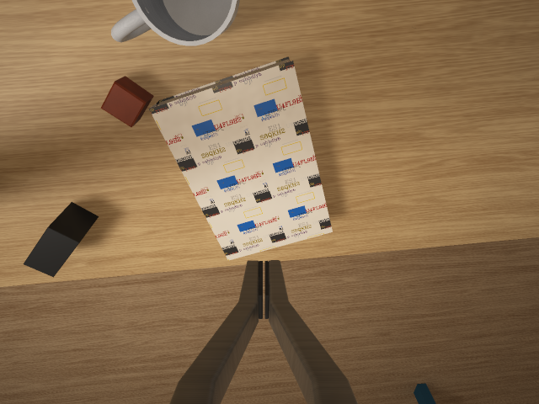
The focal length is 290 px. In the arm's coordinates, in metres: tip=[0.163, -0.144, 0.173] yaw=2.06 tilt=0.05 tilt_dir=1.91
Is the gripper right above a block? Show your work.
Block: at (61, 239)
Where the gripper would land: (252, 120)
Gap right in the image ≈ -0.218 m
Gap up in the image ≈ -0.126 m
Image right, in the arm's axes = (cos(yaw), sin(yaw)) = (cos(2.06), sin(2.06)) = (-0.470, 0.883)
Image up, in the arm's axes = (-sin(yaw), cos(yaw)) = (-0.883, -0.470)
Move = gap right · image right + gap up · image up = -0.218 · (-0.470, 0.883) + (-0.126) · (-0.883, -0.470) = (0.214, -0.133) m
New position = tip + move = (0.163, -0.144) + (0.214, -0.133) = (0.377, -0.277) m
Distance to move = √(0.214² + (-0.133)²) = 0.252 m
Lined up (within 0.02 m)? 0.252 ≥ 0.02, so no
